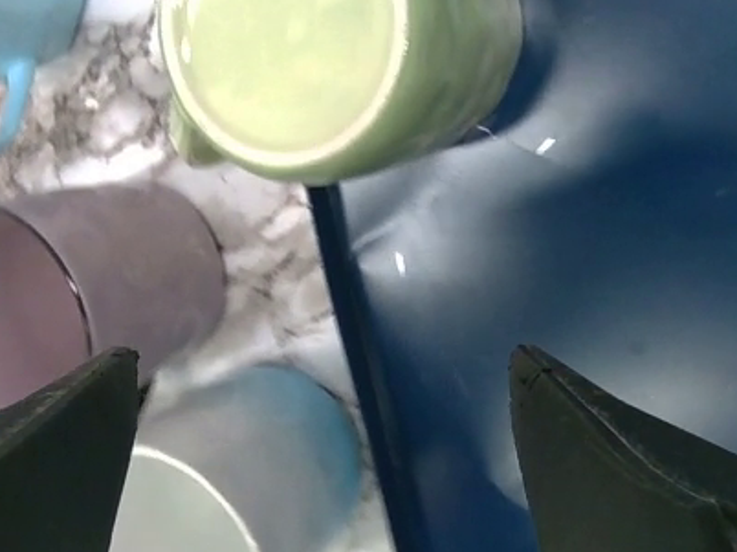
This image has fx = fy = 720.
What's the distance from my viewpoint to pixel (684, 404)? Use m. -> Looks like 0.249 m.
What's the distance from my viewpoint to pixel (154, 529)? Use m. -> Looks like 0.290 m.
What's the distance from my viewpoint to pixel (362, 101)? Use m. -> Looks like 0.175 m.
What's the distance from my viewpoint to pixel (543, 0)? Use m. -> Looks like 0.235 m.
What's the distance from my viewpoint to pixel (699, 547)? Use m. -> Looks like 0.069 m.
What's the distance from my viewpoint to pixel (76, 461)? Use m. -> Looks like 0.114 m.
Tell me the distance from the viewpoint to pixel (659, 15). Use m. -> Its depth is about 0.222 m.
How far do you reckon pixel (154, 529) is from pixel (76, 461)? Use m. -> About 0.194 m.
